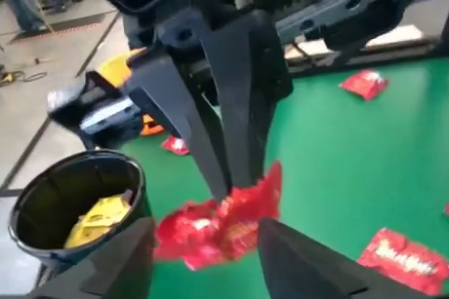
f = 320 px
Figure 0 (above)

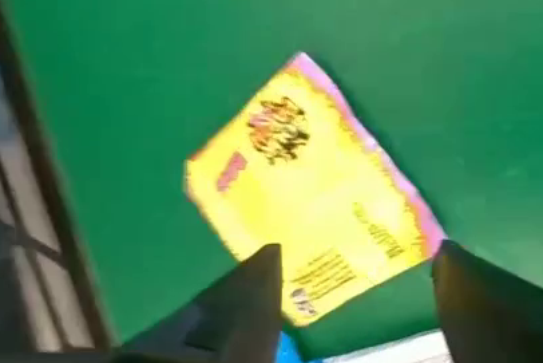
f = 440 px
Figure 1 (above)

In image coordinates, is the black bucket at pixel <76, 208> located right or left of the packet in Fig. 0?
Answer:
Left
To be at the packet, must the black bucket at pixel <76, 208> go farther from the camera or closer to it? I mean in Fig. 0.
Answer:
Closer
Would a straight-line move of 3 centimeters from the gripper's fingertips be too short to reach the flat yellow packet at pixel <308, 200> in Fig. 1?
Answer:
Yes
